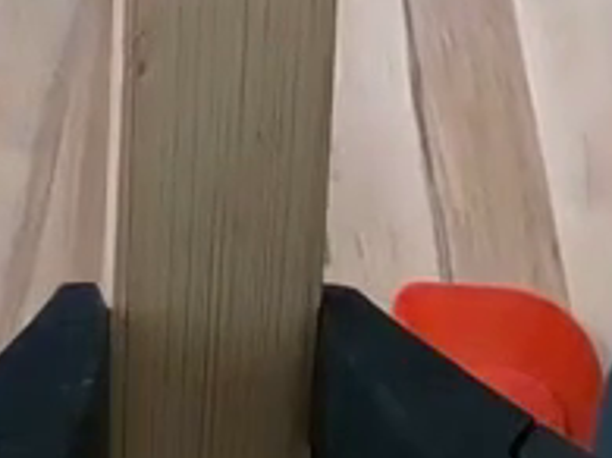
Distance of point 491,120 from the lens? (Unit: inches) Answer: 15.6 in or so.
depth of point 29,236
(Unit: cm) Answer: The camera is 35.3 cm from point 29,236.
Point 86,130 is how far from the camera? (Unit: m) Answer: I'd estimate 0.383 m.
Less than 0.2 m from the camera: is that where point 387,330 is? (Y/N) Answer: Y.
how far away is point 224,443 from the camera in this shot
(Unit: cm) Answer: About 9.9 cm from the camera.
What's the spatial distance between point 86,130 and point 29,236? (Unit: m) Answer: Around 0.053 m, point to point.
